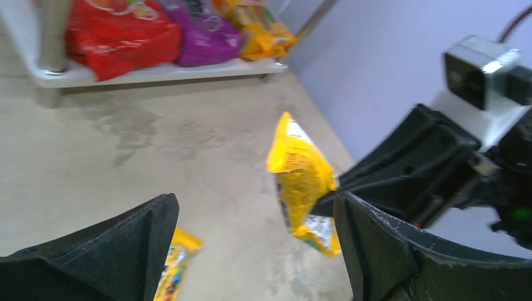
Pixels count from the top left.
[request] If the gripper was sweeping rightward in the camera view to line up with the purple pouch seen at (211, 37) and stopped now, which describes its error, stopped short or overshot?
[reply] overshot
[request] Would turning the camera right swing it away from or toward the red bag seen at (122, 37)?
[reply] away from
